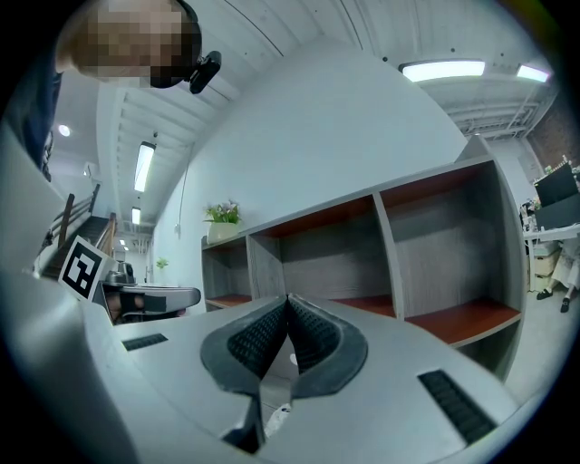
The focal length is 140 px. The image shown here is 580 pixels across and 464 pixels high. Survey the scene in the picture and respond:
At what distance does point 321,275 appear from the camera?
0.366 meters

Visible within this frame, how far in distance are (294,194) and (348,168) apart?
0.186m

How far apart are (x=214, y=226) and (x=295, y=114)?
58.3 centimetres

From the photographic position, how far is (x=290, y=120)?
51.2cm

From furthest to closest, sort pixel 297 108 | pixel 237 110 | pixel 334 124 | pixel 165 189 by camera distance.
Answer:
pixel 165 189 > pixel 237 110 > pixel 297 108 > pixel 334 124

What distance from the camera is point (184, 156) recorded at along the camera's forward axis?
170.7 cm

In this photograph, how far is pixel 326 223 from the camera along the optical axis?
0.357 metres

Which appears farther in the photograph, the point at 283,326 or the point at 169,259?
the point at 169,259

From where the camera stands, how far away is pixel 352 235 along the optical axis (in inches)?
13.20

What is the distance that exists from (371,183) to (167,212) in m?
2.690

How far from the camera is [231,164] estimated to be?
28.53 inches

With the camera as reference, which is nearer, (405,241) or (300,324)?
(300,324)

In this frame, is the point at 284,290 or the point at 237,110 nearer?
the point at 284,290

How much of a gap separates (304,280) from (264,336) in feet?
1.095

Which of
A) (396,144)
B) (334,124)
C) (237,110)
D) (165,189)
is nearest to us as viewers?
(396,144)

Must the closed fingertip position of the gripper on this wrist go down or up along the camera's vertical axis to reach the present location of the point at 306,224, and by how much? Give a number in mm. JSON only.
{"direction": "up", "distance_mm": 64}

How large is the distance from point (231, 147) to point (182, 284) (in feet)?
3.972

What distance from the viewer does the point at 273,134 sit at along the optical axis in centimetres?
55.8

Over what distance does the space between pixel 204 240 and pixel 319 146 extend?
57.3 centimetres

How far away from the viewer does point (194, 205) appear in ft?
3.262

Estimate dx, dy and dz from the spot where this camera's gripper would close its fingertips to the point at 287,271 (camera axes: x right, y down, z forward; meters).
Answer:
(-0.001, 0.083, 0.320)

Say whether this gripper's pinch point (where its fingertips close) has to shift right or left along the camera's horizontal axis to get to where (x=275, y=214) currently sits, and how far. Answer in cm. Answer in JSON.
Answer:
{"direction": "left", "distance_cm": 4.7}

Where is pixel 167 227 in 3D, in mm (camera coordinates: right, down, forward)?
(-1844, -27, 1651)

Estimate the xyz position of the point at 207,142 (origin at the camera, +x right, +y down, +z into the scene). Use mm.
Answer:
(-811, -851, 1103)

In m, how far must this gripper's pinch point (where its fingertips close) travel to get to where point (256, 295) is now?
0.254

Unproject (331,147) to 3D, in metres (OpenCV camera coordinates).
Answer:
(0.132, -0.263, 0.394)

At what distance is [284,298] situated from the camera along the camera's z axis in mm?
98
